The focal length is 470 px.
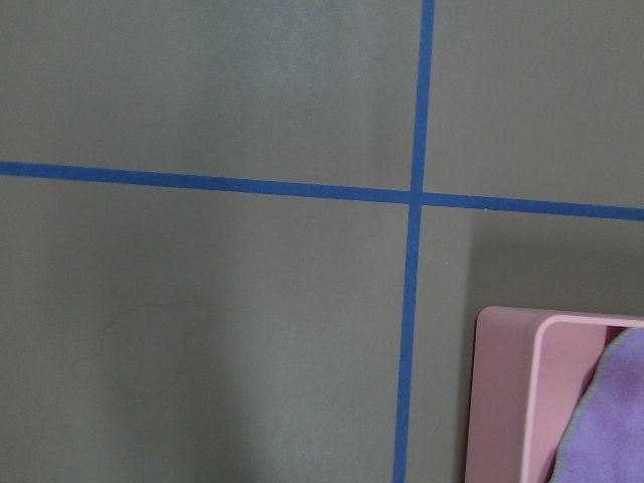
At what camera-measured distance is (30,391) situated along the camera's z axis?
33.5cm

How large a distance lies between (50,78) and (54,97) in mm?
13

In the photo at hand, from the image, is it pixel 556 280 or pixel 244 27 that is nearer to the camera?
pixel 244 27

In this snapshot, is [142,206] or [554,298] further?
[554,298]

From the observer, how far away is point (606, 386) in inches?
14.39

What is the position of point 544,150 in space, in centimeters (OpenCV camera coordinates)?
(17.7, -7.2, 37.1)

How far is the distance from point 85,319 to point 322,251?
0.181 metres

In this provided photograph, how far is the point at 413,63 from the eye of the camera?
14.24 inches

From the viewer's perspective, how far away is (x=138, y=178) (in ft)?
1.125

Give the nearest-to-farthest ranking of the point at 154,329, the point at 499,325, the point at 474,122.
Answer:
the point at 499,325 → the point at 154,329 → the point at 474,122

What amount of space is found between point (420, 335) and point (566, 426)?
0.142 m

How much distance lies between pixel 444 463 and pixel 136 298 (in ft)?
0.878

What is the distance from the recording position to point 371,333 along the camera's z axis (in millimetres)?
358

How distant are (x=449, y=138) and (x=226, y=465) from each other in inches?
11.86

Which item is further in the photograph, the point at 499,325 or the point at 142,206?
the point at 142,206

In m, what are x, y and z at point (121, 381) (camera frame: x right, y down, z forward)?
(-0.148, 0.104, 0.341)

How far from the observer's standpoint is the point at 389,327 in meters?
0.360

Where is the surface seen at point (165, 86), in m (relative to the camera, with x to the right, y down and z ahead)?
(-0.117, -0.114, 0.345)

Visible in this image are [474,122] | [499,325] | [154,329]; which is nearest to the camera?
[499,325]

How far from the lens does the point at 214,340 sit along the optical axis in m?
0.347

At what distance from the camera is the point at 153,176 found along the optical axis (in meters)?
0.344

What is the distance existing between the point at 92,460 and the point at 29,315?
11.5cm

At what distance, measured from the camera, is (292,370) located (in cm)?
35.2
